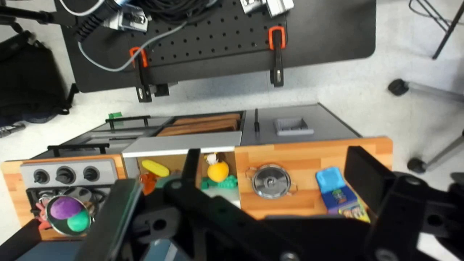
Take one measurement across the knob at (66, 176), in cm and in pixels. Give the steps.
Actual size ~ 5.6 cm
Endpoints: (57, 171), (74, 180)
Apparent size = sqrt((74 - 57)**2 + (180 - 171)**2) = 19 px
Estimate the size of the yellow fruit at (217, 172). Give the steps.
Actual size ~ 6.2 cm
Endpoints: (208, 176), (228, 169)
Apparent size = sqrt((228 - 208)**2 + (176 - 169)**2) = 21 px
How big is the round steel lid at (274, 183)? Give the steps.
Actual size ~ 9.9 cm
Endpoints: (255, 174), (288, 190)
Apparent size = sqrt((288 - 255)**2 + (190 - 174)**2) = 37 px
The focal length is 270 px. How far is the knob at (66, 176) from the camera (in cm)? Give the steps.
Distance = focal length * actual size / apparent size = 270 * 5.6 / 19 = 79.6 cm
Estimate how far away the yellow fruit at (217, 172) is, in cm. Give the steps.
Distance = focal length * actual size / apparent size = 270 * 6.2 / 21 = 79.7 cm
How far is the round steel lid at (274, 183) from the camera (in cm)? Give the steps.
Distance = focal length * actual size / apparent size = 270 * 9.9 / 37 = 72.2 cm
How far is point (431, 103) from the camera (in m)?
1.148
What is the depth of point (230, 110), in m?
1.268
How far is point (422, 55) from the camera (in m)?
1.110
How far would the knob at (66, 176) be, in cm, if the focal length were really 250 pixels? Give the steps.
Distance = focal length * actual size / apparent size = 250 * 5.6 / 19 = 73.7 cm
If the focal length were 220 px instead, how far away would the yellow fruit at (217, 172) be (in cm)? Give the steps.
Distance = focal length * actual size / apparent size = 220 * 6.2 / 21 = 65.0 cm
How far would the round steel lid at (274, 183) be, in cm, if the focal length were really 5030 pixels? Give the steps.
Distance = focal length * actual size / apparent size = 5030 * 9.9 / 37 = 1345.9 cm
